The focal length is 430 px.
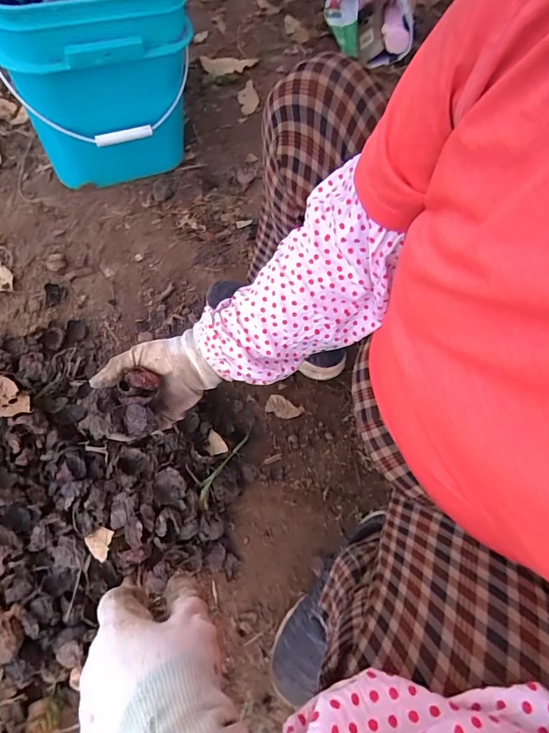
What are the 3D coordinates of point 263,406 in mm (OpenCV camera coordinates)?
(-19, 62, 712)

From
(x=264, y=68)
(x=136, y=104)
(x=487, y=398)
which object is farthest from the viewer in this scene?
(x=264, y=68)

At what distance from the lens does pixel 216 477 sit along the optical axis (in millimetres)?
621

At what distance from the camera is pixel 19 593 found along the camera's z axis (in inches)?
21.52

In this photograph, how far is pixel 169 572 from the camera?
1.908 ft

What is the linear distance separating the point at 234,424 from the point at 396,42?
109.8 cm

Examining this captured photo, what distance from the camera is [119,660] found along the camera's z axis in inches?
9.72

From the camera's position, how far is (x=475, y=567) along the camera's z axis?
337 millimetres

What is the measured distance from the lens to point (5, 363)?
66.6cm

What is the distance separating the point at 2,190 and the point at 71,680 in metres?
0.869

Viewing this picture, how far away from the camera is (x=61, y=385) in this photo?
26.21 inches

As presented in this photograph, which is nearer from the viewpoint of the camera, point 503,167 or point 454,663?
point 503,167

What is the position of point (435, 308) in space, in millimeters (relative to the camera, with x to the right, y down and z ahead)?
(99, -36, 265)

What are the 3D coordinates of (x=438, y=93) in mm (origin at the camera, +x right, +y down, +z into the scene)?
(94, -156, 235)

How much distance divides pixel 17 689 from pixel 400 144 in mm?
711

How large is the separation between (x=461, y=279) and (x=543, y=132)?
74 mm

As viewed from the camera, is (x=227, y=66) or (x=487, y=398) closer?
(x=487, y=398)

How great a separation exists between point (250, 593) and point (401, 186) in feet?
1.809

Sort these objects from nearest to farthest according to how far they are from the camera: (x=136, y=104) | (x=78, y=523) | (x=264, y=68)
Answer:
1. (x=78, y=523)
2. (x=136, y=104)
3. (x=264, y=68)

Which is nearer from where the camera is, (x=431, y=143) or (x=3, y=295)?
(x=431, y=143)

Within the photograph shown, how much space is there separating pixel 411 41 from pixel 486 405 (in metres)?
1.245

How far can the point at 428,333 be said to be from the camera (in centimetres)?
28.0

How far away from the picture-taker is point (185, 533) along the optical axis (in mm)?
607
